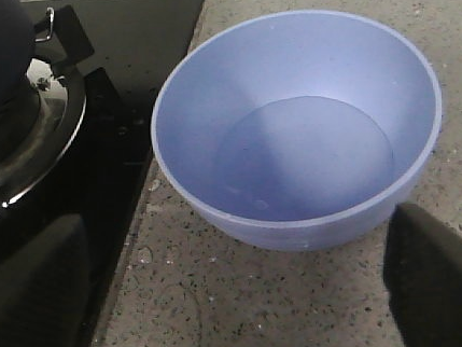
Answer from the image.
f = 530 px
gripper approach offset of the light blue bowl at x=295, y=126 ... 20.8cm.
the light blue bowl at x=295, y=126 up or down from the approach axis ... Down.
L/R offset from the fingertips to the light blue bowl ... Right by 3.8cm.
